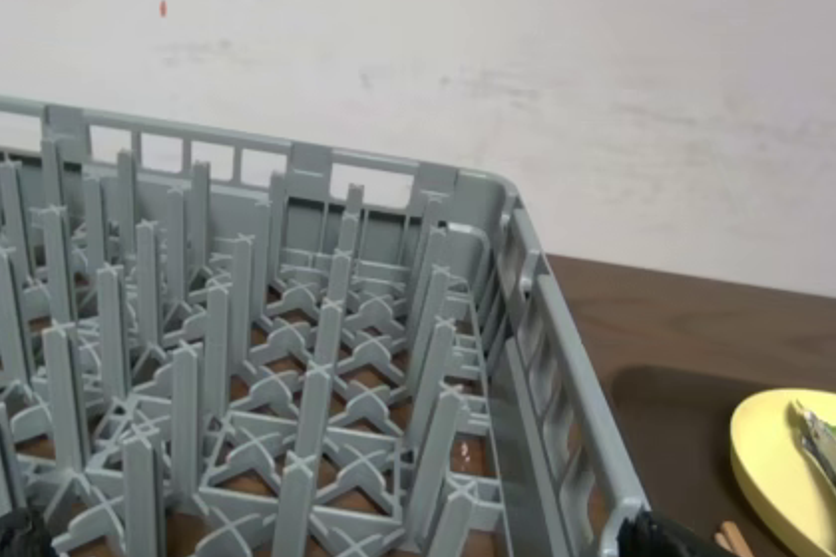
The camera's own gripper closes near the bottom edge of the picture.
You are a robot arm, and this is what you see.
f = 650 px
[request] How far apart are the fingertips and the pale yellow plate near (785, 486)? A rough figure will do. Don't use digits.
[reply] Thirty-six centimetres
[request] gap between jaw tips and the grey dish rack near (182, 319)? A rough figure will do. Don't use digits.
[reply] Thirty-five centimetres
